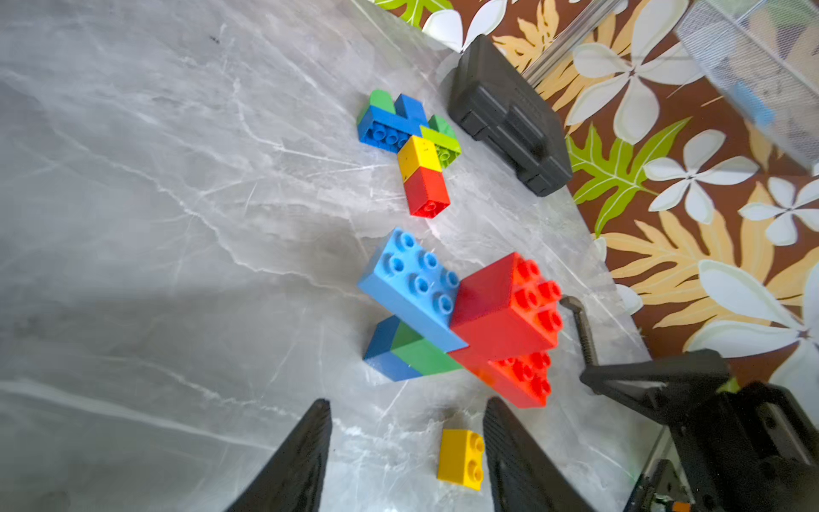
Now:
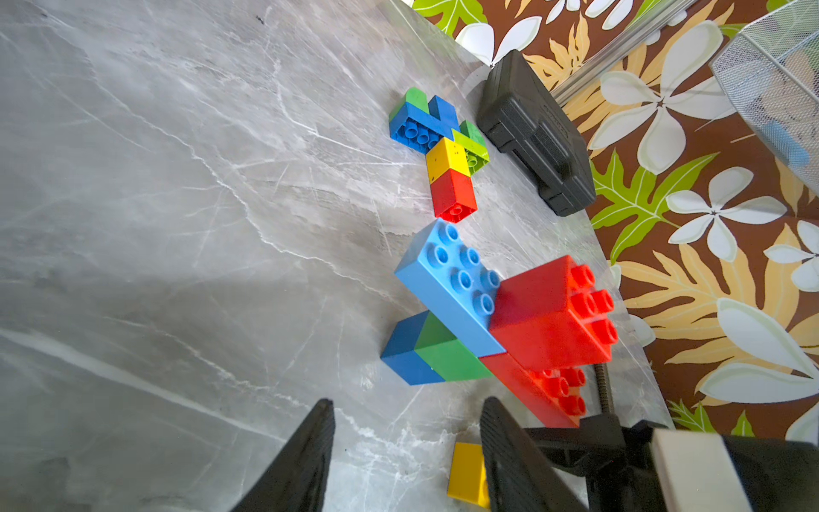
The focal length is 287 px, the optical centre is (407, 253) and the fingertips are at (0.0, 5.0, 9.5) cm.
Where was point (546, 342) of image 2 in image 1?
[499, 335]
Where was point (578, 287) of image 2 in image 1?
[524, 281]
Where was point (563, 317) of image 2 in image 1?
[509, 312]
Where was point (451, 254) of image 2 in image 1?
[407, 262]
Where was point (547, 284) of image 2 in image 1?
[497, 281]
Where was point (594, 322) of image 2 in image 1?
[539, 313]
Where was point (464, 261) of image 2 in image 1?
[423, 266]
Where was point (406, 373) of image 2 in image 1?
[389, 372]
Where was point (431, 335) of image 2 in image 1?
[403, 335]
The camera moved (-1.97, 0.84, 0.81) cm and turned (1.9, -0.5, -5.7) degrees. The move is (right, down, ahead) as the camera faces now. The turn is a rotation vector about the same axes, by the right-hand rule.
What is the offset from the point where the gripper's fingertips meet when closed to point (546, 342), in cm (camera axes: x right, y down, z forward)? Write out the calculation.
Match in image 1: (499, 335)
Lens distortion: small
Without the rotation = (499, 335) rotated by (-1.9, 0.5, 5.7) degrees = (494, 355)
Shift in x = 494 - 546 = -52 px
Pixels from centre = 494 - 407 = 87 px
Depth = (focal length * move right - pixels from centre * move ahead) / shift = (287 * (-1.97) - 87 * 0.81) / (-52) = (-565.39 - 70.47) / (-52) = -635.86 / (-52) = 12.2 cm
Right of the camera ~ 5.9 cm
Down from the camera ~ 3.6 cm
From the fingertips = (right, down, depth) - fingertips = (5.9, 3.6, 12.2) - (0.0, 5.0, 9.5) = (5.9, -1.4, 2.7) cm
If I closed now, would that point be between the fingertips? no
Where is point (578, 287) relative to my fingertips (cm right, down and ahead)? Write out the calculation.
Match in image 1: (524, 281)
Lens distortion: small
Without the rotation = (524, 281) rotated by (-1.9, 0.5, 5.7) degrees = (524, 302)
Shift in x = 524 - 578 = -54 px
Pixels from centre = 524 - 407 = 117 px
Depth = (focal length * move right - pixels from centre * move ahead) / shift = (287 * (-1.97) - 117 * 0.81) / (-54) = (-565.39 - 94.77) / (-54) = -660.16 / (-54) = 12.2 cm
Right of the camera = (x - centre x) * depth / focal length = (578 - 407) * 12.2 / 287 = 7.3 cm
Down from the camera = (y - centre y) * depth / focal length = (287 - 253) * 12.2 / 287 = 1.4 cm
From the fingertips = (right, down, depth) - fingertips = (7.3, 1.4, 12.2) - (0.0, 5.0, 9.5) = (7.3, -3.6, 2.7) cm
If I closed now, would that point be between the fingertips? no
